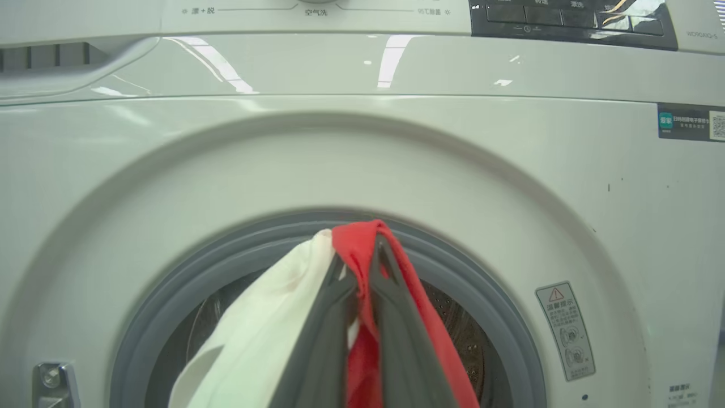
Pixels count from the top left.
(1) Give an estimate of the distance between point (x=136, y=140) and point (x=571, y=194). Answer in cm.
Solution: 27.6 centimeters
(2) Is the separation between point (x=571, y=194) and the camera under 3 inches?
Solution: no
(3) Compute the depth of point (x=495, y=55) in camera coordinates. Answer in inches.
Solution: 6.8 inches
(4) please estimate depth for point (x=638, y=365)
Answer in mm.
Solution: 184 millimeters
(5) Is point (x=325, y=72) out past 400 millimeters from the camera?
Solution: no
